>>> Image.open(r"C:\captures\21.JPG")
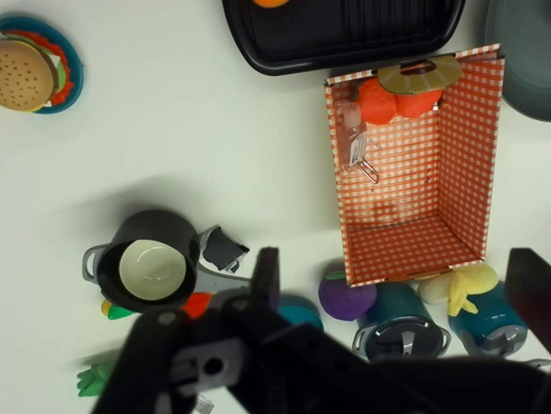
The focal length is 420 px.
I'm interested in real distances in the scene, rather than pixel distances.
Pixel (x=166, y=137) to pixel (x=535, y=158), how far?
Roughly 49.5 cm
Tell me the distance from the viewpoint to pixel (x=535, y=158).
Roughly 56.1 cm
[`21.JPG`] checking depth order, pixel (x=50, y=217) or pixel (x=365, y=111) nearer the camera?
Pixel (x=365, y=111)
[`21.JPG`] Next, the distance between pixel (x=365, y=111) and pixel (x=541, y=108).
Roughly 23.6 cm
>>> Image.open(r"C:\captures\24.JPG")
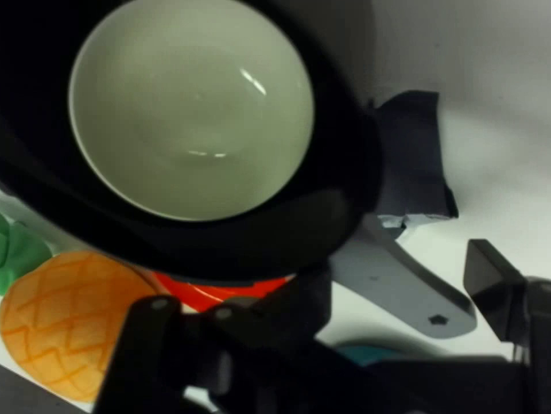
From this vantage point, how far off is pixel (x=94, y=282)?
Roughly 26.9 cm
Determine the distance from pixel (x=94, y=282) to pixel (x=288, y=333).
Roughly 19.6 cm
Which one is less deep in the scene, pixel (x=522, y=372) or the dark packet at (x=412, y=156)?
Pixel (x=522, y=372)
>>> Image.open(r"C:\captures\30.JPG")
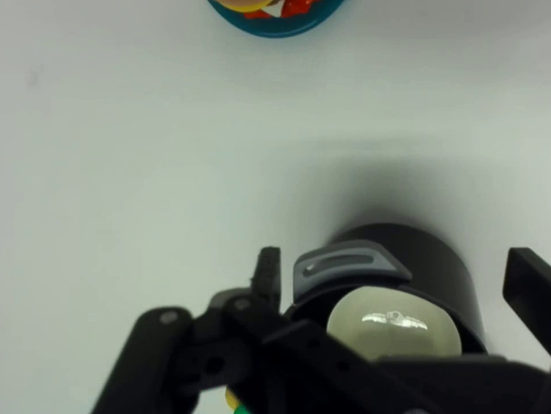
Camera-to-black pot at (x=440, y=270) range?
Roughly 21.8 cm
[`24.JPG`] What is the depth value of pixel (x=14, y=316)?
Roughly 25.9 cm
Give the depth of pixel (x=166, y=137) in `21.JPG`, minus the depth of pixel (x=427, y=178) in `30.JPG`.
27.1 cm
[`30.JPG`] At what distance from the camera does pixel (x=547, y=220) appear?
Roughly 23.2 cm
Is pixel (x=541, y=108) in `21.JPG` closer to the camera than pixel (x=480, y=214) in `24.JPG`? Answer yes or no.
No
